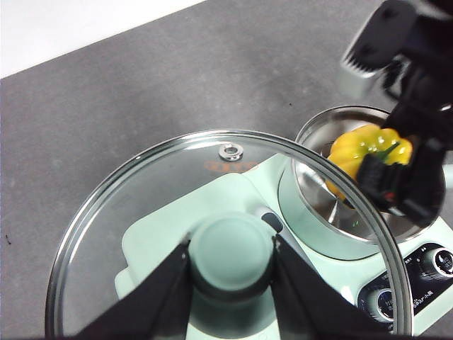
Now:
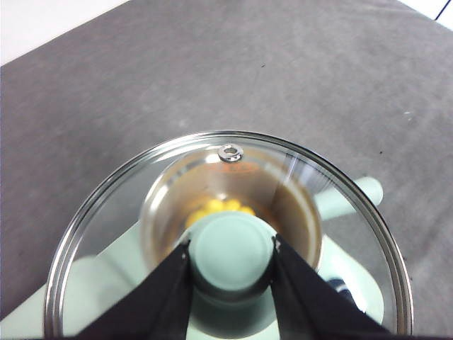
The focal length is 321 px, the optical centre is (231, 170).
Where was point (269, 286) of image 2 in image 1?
on the gripper
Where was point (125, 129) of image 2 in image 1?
[258, 86]
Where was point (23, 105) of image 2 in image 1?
[179, 52]
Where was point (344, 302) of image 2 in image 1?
on the gripper
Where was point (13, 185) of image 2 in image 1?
[168, 114]
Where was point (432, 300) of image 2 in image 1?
out of view
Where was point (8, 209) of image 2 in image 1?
[163, 130]
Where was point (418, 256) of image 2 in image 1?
out of view
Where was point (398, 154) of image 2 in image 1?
out of view
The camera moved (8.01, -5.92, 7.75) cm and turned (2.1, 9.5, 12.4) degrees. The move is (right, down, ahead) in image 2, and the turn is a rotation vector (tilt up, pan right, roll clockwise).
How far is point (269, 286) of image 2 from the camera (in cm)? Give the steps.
Same point in image 1: it moves with the camera, so can't triangulate
Depth by eye ≈ 10.9 cm
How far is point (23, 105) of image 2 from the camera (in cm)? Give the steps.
Same point in image 1: (179, 52)
Lens distortion: small
With the camera's turn undone = (179, 52) rotated by (-2.1, -9.5, -12.4) degrees = (99, 80)
Shift in x = 99 - 23 = 76 px
Pixels from centre = 99 - 231 = -132 px
Depth = (focal length × move right - pixels from centre × move ahead) / shift = (321 × 8.01 - (-132) × 7.75) / 76 = (2571.21 - (-1023)) / 76 = 3594.21 / 76 = 47.3 cm
